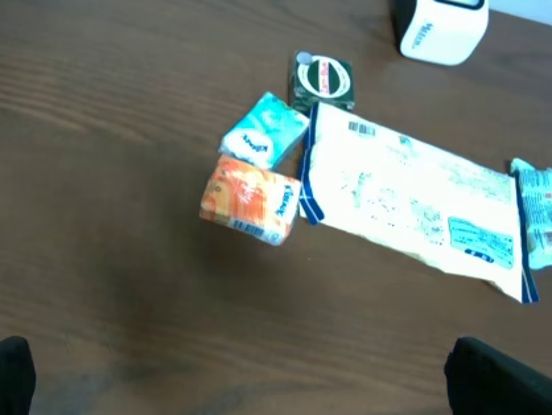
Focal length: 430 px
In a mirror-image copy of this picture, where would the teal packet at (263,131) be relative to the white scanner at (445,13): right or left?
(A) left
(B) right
(B)
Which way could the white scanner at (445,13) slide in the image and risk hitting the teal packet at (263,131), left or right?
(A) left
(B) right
(A)
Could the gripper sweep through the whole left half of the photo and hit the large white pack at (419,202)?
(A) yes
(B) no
(B)
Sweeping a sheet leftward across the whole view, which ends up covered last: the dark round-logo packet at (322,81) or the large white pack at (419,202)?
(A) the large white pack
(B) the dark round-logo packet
(B)
